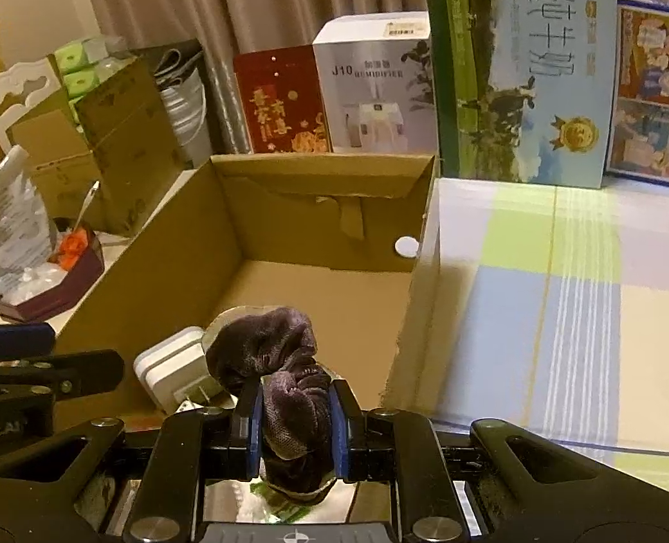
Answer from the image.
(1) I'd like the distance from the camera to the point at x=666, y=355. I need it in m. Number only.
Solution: 0.341
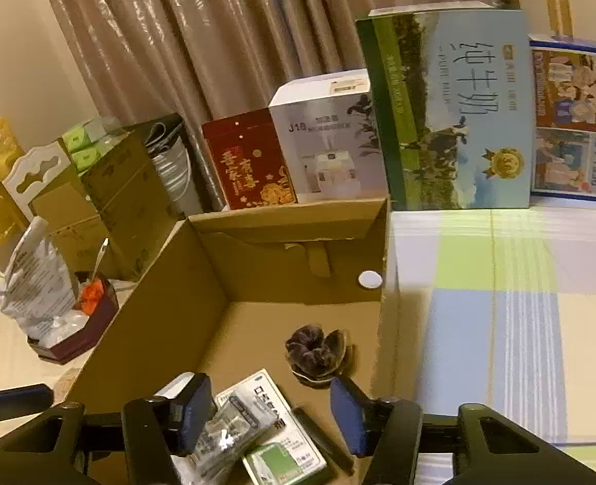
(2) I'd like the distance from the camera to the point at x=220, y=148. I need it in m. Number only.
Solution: 0.548
